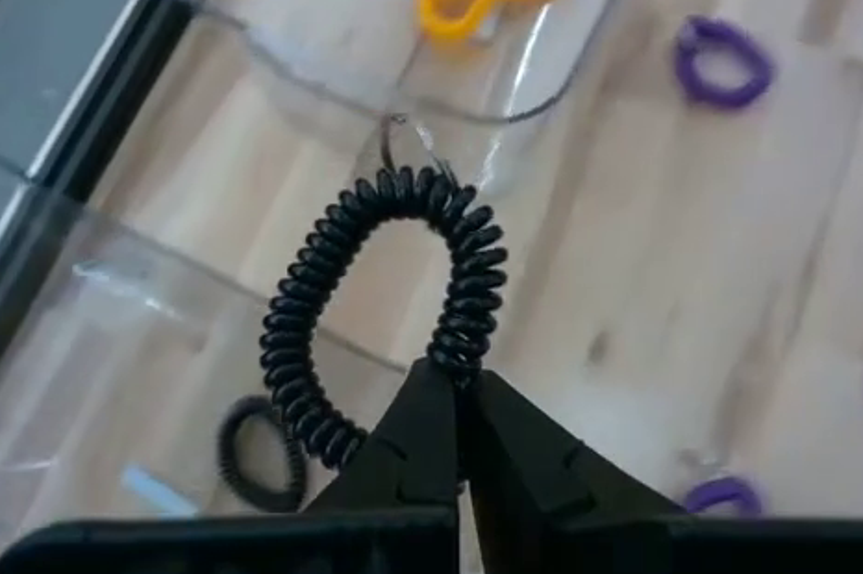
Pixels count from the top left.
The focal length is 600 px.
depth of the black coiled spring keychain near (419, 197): 11 cm
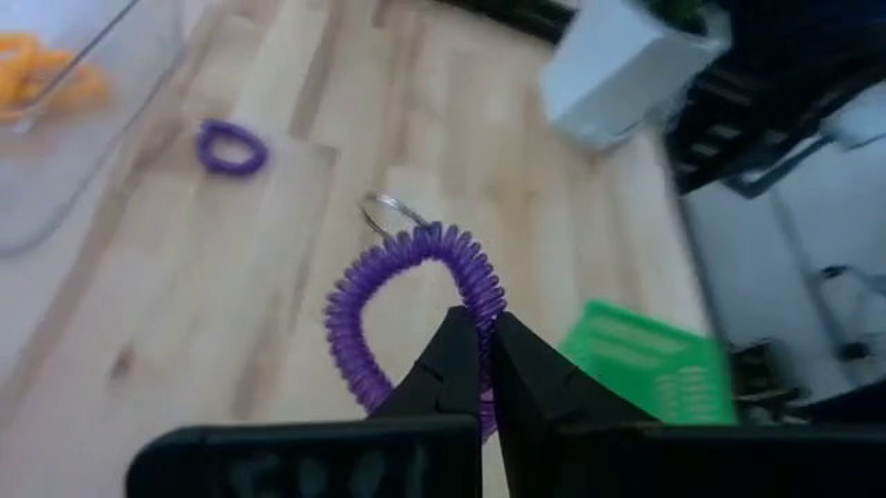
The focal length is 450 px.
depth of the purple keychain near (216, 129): 36 cm
